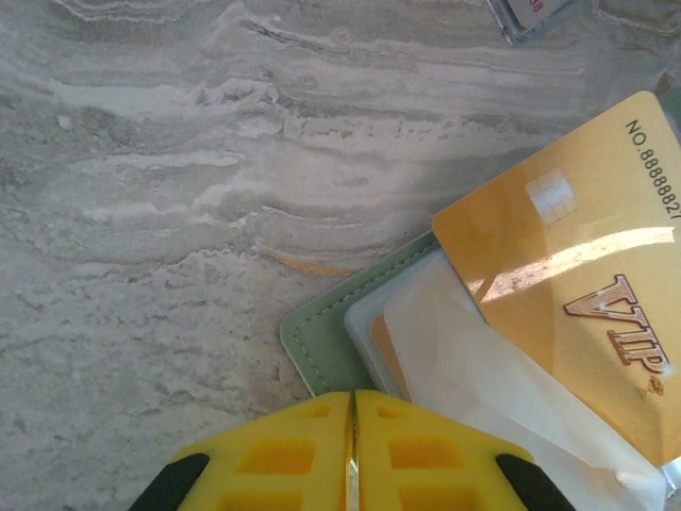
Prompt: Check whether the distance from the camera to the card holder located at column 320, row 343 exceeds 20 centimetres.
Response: No.

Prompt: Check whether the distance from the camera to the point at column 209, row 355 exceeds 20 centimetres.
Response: No.

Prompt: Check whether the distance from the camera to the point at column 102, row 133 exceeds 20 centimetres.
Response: No.

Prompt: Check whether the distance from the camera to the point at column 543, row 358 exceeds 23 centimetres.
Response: No.

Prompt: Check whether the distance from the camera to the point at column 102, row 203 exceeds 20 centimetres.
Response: No.

